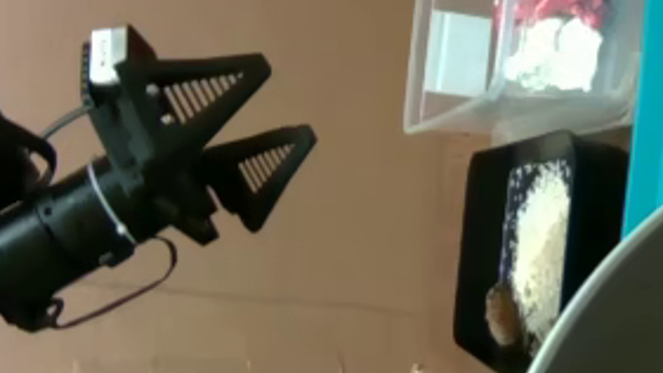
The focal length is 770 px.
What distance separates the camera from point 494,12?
77.0 cm

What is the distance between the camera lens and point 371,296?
108.4 cm

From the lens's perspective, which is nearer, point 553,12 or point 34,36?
point 553,12

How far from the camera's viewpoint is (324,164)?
1082 millimetres

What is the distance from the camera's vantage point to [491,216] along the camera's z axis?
0.74 metres

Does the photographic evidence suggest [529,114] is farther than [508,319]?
No

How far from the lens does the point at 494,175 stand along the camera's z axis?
74.0 cm

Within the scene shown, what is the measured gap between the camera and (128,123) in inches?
17.67

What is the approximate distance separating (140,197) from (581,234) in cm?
27.2

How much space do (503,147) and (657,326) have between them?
0.61 meters

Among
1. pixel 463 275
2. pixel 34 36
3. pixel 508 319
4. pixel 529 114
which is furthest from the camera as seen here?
pixel 34 36

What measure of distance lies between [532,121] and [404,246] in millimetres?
523

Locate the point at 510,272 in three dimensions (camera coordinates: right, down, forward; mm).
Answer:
(168, 80, 695)

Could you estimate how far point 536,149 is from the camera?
65.9cm

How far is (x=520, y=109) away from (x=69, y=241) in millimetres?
306

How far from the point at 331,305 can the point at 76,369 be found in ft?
1.09

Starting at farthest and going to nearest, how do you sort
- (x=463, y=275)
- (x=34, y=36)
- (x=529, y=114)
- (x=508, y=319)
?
(x=34, y=36) > (x=463, y=275) > (x=508, y=319) > (x=529, y=114)

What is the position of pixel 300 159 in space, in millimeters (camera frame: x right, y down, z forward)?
(-18, -18, 545)

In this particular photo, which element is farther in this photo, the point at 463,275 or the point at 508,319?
the point at 463,275

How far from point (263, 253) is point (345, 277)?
0.12 metres

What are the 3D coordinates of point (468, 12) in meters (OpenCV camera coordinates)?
(0.139, -0.173, 0.769)

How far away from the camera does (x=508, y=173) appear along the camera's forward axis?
2.399 ft

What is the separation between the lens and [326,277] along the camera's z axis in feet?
3.54
